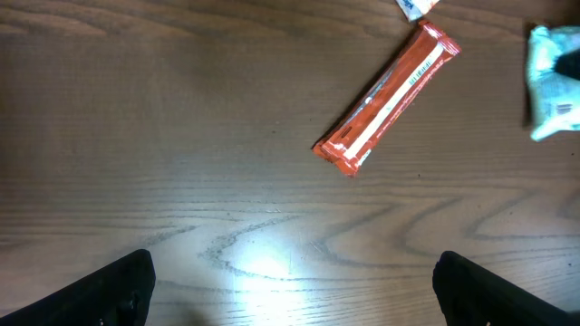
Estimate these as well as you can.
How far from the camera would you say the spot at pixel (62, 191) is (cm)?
26.1cm
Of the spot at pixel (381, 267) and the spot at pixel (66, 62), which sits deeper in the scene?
the spot at pixel (381, 267)
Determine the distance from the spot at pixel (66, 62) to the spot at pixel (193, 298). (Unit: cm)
24.8cm
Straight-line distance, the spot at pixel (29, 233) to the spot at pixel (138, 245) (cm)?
9.0cm
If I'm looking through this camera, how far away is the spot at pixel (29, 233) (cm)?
25.9cm
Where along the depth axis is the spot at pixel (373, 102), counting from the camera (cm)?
29.4cm
